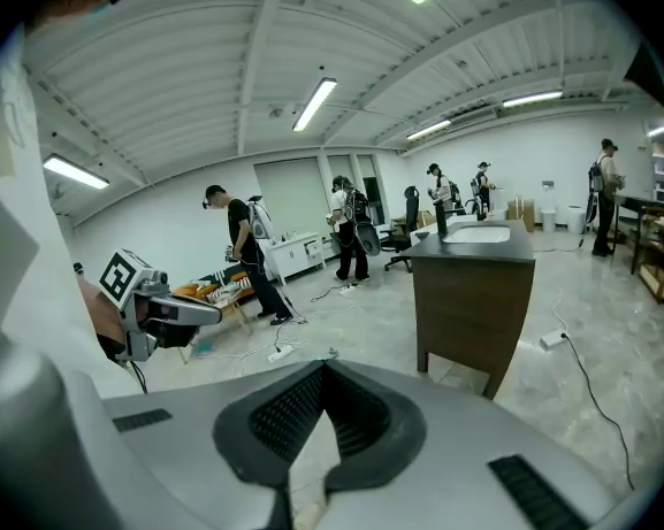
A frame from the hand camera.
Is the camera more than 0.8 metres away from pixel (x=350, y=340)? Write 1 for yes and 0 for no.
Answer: 1
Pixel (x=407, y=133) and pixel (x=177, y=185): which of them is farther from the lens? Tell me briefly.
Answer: Out of pixel (x=407, y=133) and pixel (x=177, y=185), the one further from the camera is pixel (x=407, y=133).
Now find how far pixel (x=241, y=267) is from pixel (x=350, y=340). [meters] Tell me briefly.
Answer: In the real scene, pixel (x=350, y=340) and pixel (x=241, y=267) are separated by 2.62 metres, point to point.
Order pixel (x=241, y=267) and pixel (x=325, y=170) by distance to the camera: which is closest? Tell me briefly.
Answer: Between pixel (x=241, y=267) and pixel (x=325, y=170), the one closer to the camera is pixel (x=241, y=267).
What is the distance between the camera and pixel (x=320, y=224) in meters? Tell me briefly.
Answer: Pixel (x=320, y=224) lies at roughly 3.94 metres from the camera.
